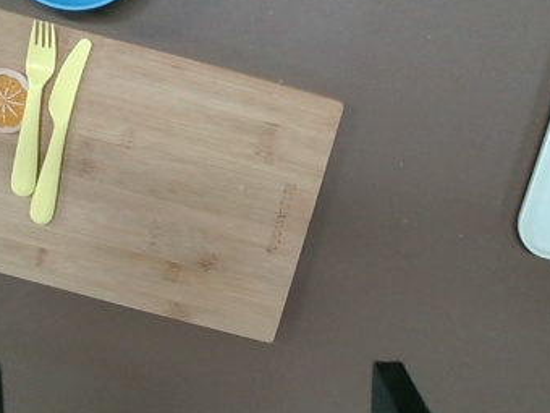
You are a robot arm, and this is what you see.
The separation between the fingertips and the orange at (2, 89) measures 449 mm.
